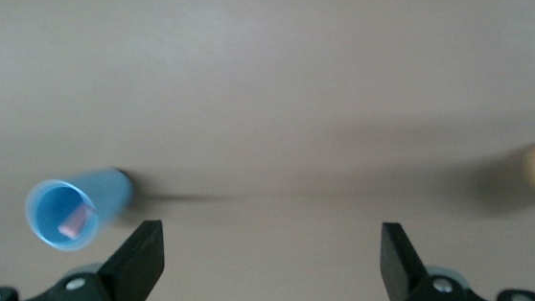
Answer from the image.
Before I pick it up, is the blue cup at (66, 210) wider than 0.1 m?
no

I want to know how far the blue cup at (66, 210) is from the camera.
About 0.470 m.

